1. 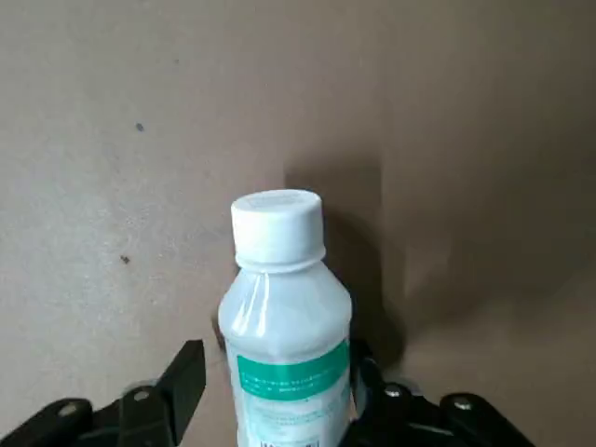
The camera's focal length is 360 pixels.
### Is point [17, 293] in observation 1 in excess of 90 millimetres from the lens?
yes

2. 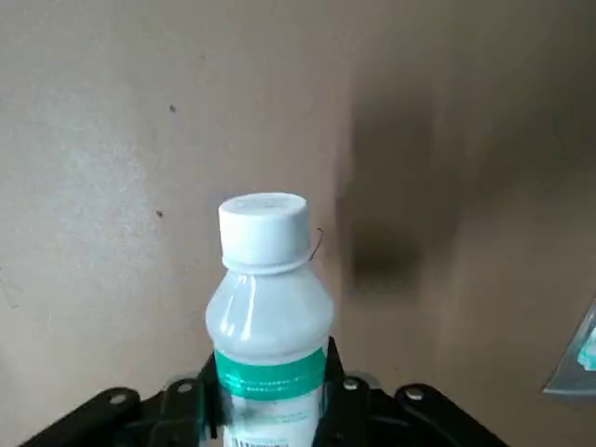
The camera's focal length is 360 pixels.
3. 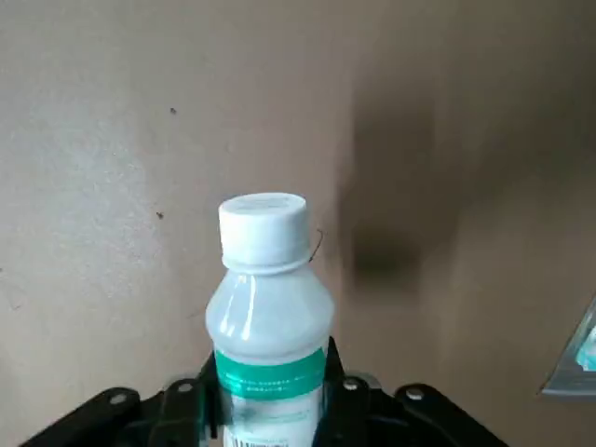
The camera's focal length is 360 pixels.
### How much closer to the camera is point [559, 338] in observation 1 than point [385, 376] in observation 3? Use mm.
83 millimetres

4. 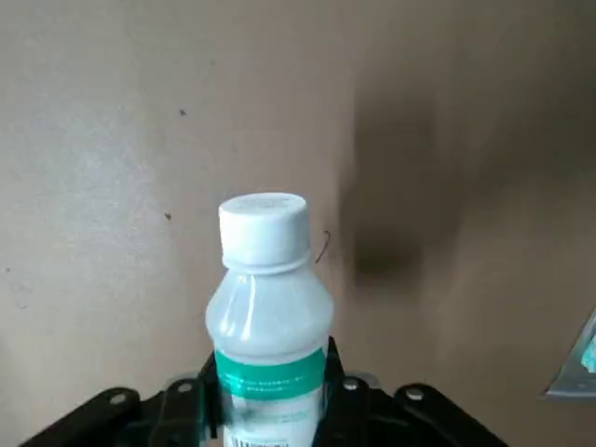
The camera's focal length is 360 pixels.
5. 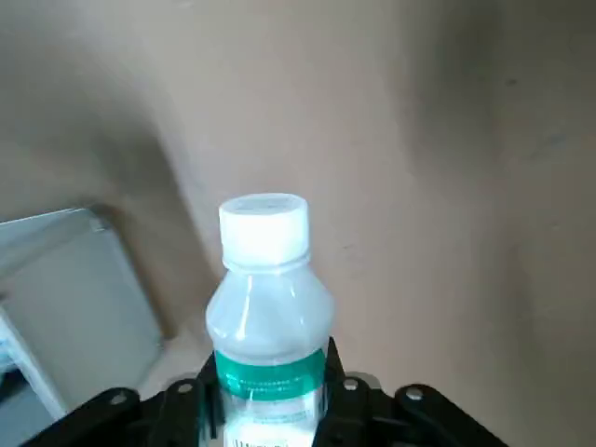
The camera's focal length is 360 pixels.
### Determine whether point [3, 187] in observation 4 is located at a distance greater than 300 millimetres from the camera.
no

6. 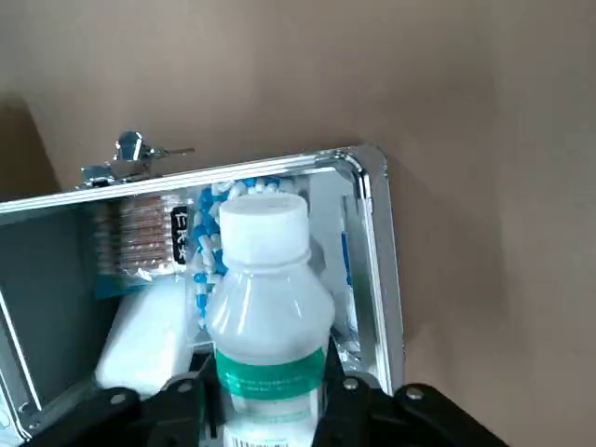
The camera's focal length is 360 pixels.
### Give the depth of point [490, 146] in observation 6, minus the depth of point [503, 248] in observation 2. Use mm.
44 millimetres

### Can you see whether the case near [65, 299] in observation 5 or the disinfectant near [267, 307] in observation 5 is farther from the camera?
the case

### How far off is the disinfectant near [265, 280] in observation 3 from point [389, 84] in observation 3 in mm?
103 millimetres

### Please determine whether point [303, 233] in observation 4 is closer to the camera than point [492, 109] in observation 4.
yes

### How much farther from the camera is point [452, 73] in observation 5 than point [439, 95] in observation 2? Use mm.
69 millimetres

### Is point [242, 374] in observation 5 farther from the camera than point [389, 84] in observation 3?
no

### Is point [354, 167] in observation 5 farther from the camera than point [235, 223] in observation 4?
yes

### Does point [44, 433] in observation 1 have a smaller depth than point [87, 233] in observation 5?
yes

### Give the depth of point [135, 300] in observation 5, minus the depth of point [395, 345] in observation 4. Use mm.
113 millimetres

